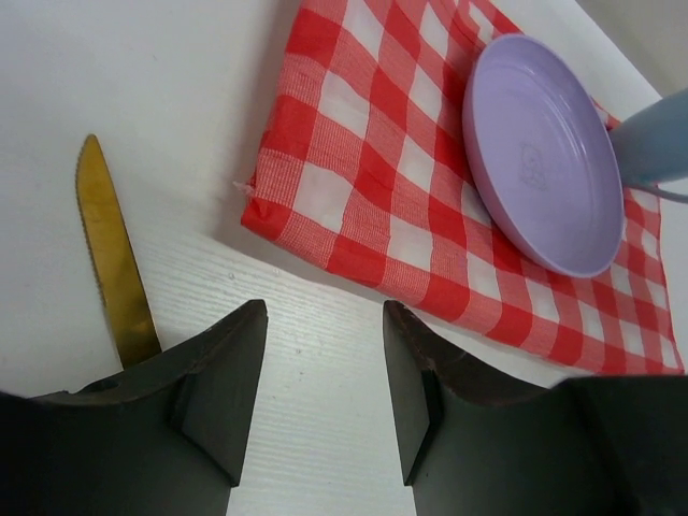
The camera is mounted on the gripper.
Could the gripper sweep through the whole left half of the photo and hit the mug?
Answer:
no
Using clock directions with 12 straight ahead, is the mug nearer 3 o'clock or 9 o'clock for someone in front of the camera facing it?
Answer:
9 o'clock
